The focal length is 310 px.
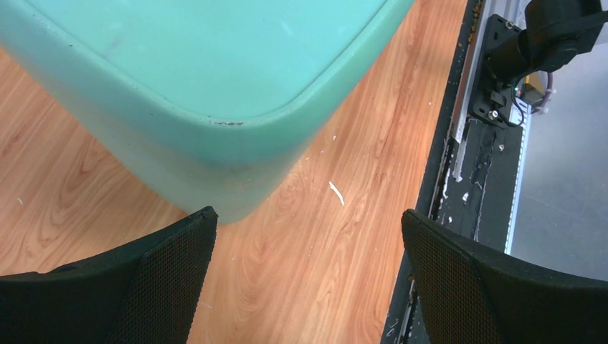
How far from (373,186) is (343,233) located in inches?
2.91

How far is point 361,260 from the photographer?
379mm

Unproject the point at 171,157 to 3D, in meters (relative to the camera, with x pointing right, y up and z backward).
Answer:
(-0.054, 0.007, -0.120)

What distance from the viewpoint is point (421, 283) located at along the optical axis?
0.122 m

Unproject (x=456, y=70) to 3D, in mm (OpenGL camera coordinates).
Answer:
(230, 164, -481)

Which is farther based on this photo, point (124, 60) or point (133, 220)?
point (133, 220)

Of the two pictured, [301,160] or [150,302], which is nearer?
[150,302]

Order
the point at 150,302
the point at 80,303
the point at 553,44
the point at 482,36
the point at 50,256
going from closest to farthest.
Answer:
the point at 80,303, the point at 150,302, the point at 50,256, the point at 553,44, the point at 482,36

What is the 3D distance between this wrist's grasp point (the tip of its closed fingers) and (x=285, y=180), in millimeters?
223

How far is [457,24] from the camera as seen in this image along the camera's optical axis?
49.9 cm

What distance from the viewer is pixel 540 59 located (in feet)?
1.320

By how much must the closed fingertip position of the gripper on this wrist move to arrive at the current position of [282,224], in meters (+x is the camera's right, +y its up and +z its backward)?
(-0.030, -0.039, -0.211)

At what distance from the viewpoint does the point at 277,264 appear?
0.350 m

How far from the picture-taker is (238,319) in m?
0.328

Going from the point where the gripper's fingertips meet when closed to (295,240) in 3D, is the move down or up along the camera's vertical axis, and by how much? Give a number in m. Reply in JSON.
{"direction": "down", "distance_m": 0.057}

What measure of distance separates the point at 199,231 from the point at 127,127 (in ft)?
0.156

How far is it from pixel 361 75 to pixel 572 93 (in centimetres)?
61.2

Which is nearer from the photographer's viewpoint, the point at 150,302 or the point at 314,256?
the point at 150,302

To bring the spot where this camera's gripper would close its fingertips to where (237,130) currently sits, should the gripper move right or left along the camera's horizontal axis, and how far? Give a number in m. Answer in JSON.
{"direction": "left", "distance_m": 0.024}

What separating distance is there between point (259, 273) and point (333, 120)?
0.209 metres

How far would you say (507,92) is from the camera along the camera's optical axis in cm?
48.8

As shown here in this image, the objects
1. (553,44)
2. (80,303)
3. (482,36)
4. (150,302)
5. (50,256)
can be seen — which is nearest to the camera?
(80,303)

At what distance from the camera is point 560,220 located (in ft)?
1.574

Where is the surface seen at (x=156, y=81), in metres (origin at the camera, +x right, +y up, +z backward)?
(-0.050, 0.031, -0.101)

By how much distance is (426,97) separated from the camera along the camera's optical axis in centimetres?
45.4

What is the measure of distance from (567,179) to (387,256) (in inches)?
14.05

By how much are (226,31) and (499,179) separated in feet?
1.549
